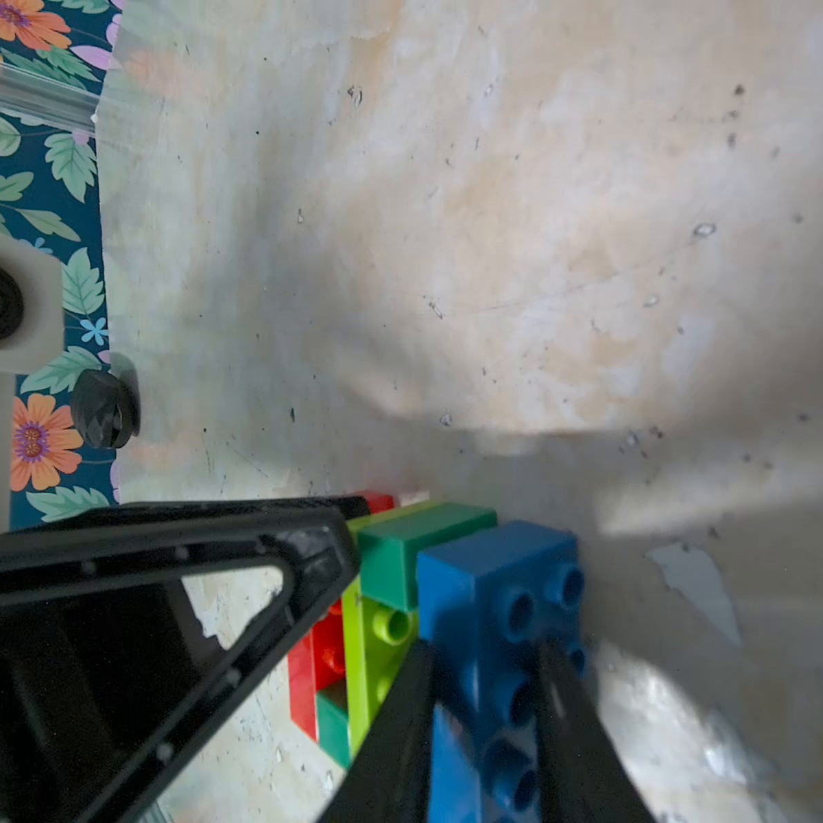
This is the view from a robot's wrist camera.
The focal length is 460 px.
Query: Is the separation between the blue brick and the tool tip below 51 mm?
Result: yes
